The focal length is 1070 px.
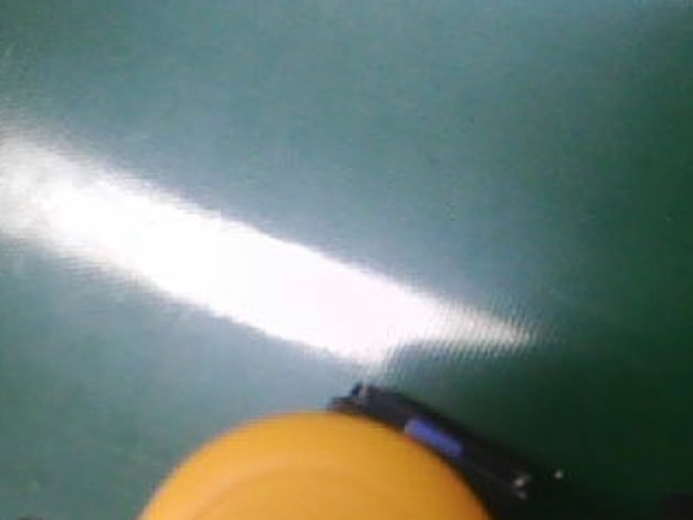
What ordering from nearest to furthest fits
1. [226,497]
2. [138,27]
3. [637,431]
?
[226,497]
[637,431]
[138,27]

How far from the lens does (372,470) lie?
12.0 cm

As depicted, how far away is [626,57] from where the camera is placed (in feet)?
0.582

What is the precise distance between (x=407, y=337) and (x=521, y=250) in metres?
0.023

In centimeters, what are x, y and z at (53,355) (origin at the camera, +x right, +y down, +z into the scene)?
(-5.0, 1.6, 18.5)

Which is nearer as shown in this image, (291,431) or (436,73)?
(291,431)

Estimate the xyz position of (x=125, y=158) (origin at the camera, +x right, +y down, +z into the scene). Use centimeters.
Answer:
(-3.8, -1.8, 18.8)

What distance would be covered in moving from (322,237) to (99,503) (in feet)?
0.192

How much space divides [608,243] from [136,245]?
79 mm

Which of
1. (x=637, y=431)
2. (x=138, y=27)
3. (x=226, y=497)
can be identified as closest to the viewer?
(x=226, y=497)

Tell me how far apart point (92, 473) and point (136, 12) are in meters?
0.080

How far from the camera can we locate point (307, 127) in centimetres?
18.4

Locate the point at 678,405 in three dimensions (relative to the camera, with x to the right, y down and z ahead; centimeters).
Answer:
(5.2, 2.3, 16.9)

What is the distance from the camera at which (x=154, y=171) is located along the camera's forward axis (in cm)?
18.7

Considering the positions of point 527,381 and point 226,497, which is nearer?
point 226,497

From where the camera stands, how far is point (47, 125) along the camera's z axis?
0.625ft

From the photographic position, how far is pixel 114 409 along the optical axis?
182 millimetres

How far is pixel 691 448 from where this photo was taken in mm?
168

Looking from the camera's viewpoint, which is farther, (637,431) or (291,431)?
(637,431)

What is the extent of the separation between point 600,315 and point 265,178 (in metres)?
0.060

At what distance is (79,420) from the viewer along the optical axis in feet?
0.598

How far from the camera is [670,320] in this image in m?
0.171
